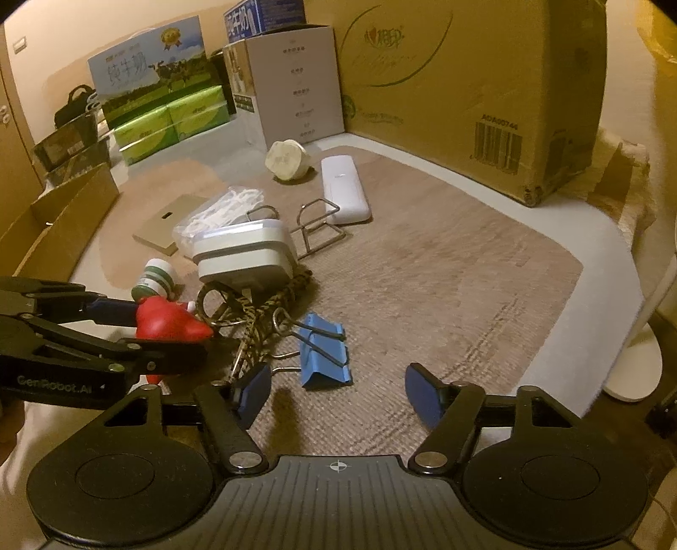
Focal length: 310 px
What's the as-the-crow-flies distance from the surface at (x=300, y=209) to the surface at (x=94, y=317)? Measure in metres. Answer: 0.21
Is the distance from the camera to the surface at (x=300, y=209) smaller than the distance from the camera to the surface at (x=491, y=440)? Yes or no? Answer: No.
Of the two, the surface at (x=518, y=378) and the surface at (x=408, y=27), which is closest to the camera? Answer: surface at (x=518, y=378)
closer to camera: the surface at (x=94, y=317) or the surface at (x=488, y=254)? Answer: surface at (x=94, y=317)
At what distance from the camera does the surface at (x=525, y=290) appear? Measure in metres. Answer: 0.20
Length of the straight line joining the surface at (x=518, y=378) and the surface at (x=491, y=440)? Measure in metres. Answer: 0.05
Give an estimate of the distance between the surface at (x=525, y=290) and the surface at (x=408, y=27). Measure in metres. Answer: 0.30
